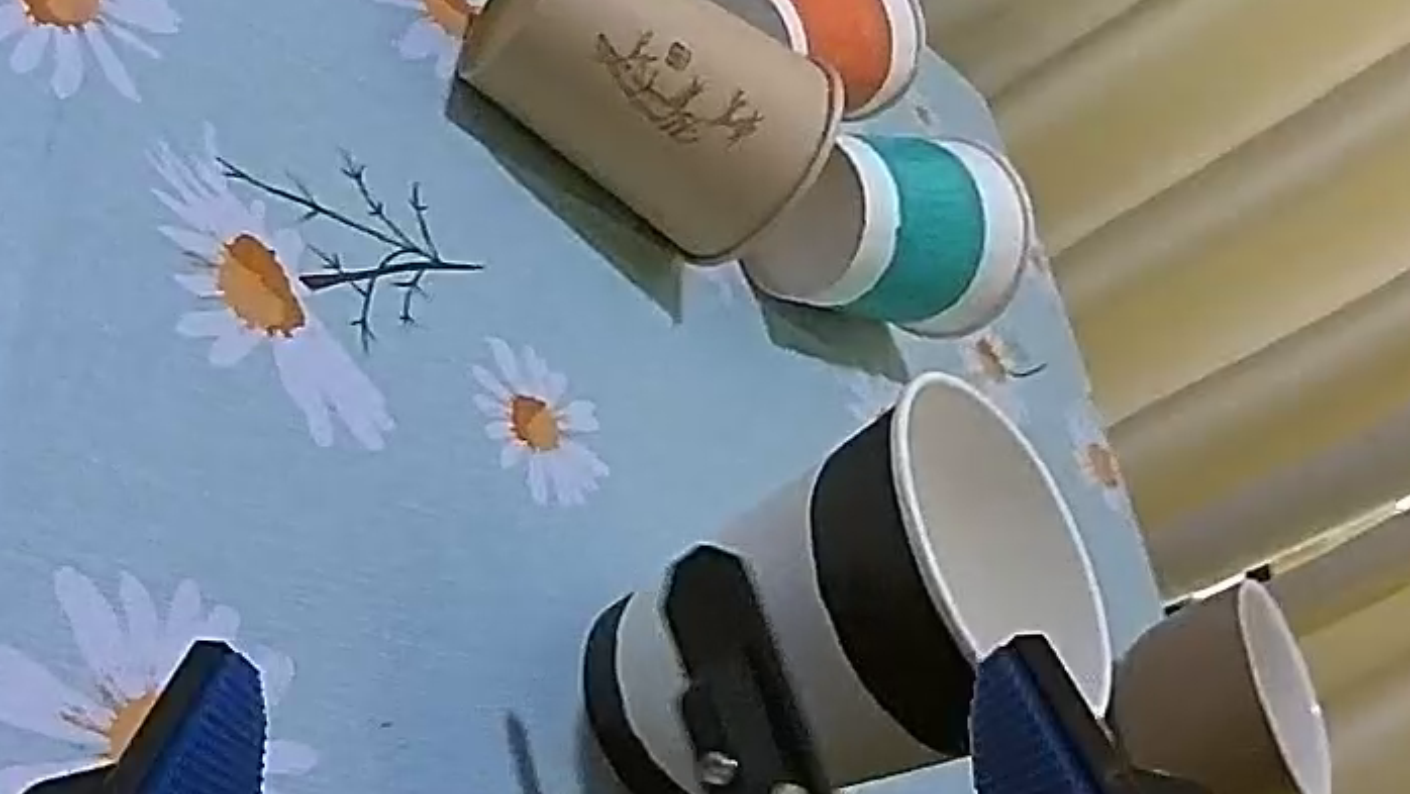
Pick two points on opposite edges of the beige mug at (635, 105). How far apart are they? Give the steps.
Actual span ≈ 5.7 cm
Endpoints: (584, 170), (716, 4)
Apparent span = sqrt((716 - 584)^2 + (170 - 4)^2) = 212 px
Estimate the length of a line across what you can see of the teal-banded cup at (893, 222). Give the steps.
Actual span ≈ 6.2 cm
Endpoints: (871, 319), (914, 136)
Apparent span = sqrt((914 - 871)^2 + (319 - 136)^2) = 188 px
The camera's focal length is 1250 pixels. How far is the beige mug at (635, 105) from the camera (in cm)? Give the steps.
Depth = focal length * actual span / apparent span = 1250 * 5.7 / 212 = 33.6 cm
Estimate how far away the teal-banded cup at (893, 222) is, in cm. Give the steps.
Depth = focal length * actual span / apparent span = 1250 * 6.2 / 188 = 41.2 cm
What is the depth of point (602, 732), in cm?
25.3
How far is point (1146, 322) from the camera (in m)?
1.14
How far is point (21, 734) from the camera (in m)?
0.16
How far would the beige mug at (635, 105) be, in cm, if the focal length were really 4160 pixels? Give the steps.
Depth = focal length * actual span / apparent span = 4160 * 5.7 / 212 = 111.8 cm
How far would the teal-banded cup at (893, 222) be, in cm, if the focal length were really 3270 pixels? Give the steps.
Depth = focal length * actual span / apparent span = 3270 * 6.2 / 188 = 107.8 cm
